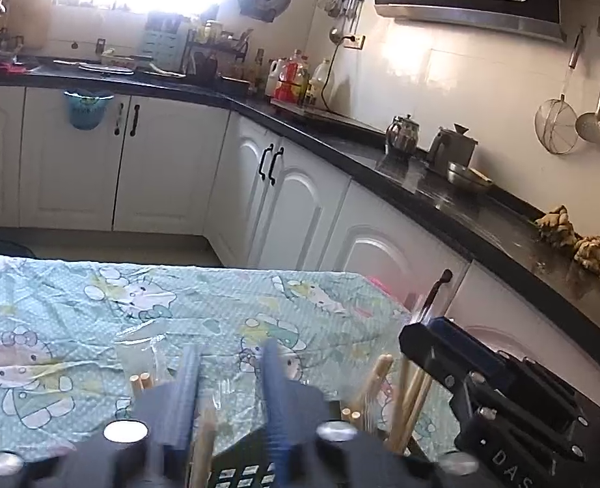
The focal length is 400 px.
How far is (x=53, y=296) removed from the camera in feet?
1.369

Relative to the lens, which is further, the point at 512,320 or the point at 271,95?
the point at 271,95

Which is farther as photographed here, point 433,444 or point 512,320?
point 512,320

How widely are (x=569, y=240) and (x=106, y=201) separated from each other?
1608mm

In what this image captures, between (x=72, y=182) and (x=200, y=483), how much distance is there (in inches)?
59.85

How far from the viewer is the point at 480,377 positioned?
0.158 meters

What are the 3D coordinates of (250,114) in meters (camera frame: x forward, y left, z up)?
(1.397, 0.166, 0.470)

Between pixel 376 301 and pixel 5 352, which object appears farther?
pixel 376 301

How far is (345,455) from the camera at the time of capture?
0.071 metres

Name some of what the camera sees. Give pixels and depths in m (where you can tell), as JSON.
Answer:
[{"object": "black counter", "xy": [452, 186]}, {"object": "cartoon-print tablecloth", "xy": [17, 343], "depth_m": 0.331}]

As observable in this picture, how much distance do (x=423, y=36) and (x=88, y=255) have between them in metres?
1.614

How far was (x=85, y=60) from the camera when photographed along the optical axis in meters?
1.612

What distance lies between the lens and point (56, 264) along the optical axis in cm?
47.9

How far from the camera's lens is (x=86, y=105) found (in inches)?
47.15

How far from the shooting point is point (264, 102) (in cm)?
159.6

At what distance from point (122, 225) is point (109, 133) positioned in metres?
0.416

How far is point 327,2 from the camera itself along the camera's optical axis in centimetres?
192.6

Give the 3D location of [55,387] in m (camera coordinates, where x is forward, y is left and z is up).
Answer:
(0.309, 0.225, -0.136)
